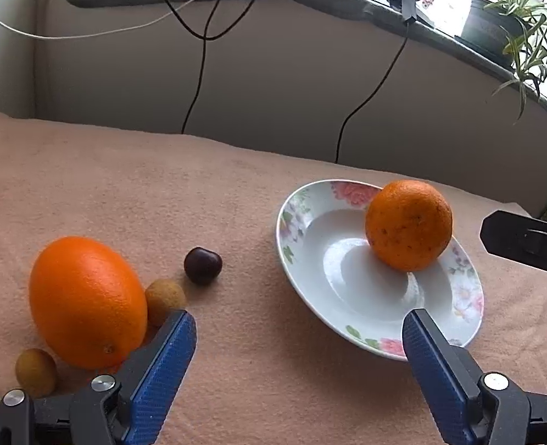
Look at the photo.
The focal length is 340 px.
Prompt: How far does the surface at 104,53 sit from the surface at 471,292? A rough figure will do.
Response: Just about 52 cm.

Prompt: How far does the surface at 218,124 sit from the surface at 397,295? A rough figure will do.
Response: Just about 35 cm.

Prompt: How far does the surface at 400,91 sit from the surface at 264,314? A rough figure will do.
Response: Just about 42 cm.

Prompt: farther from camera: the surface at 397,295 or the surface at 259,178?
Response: The surface at 259,178 sits farther back.

